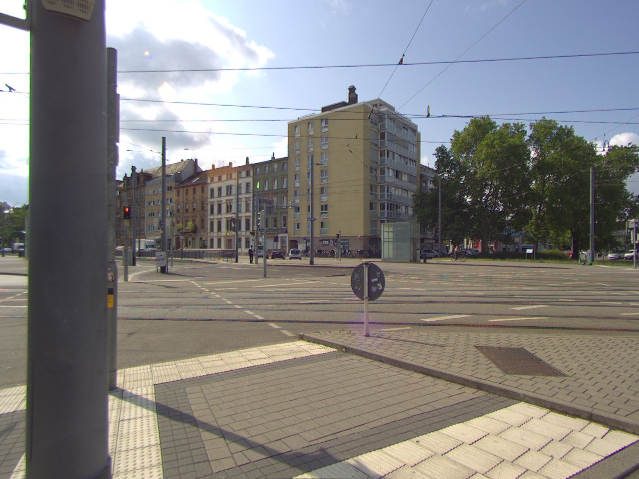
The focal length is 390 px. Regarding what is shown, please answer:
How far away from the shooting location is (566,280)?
18.4 meters

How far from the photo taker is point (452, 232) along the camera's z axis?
175 feet

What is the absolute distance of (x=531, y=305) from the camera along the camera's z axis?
10.1 m

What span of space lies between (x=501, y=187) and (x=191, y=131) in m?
56.4

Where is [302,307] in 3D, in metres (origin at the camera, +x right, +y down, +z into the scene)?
(-0.39, 1.54, 9.23)

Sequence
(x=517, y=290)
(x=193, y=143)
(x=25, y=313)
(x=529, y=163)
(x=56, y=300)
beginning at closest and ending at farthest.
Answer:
1. (x=193, y=143)
2. (x=25, y=313)
3. (x=56, y=300)
4. (x=517, y=290)
5. (x=529, y=163)

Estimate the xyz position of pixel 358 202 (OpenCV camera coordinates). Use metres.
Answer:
(6.00, -5.42, 60.55)

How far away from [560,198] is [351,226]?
28.4 metres

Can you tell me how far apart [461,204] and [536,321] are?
53691 millimetres

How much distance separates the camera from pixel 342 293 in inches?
475

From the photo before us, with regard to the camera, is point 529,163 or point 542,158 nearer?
point 542,158

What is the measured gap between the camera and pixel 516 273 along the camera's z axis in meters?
22.8

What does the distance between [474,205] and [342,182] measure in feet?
67.3

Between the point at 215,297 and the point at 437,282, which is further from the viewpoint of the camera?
the point at 437,282

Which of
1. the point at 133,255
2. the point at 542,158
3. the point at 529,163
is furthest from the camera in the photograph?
the point at 529,163

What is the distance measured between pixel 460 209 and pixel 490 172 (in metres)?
8.27

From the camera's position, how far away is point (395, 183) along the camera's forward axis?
64.9 meters

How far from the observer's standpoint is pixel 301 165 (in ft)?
223

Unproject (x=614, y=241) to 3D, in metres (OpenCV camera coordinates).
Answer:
(45.42, 0.35, 61.73)

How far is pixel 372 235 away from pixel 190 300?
53.1 m

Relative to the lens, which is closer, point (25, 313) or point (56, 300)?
point (25, 313)

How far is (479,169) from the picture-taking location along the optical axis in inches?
2129

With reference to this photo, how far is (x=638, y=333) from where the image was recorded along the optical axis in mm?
6377
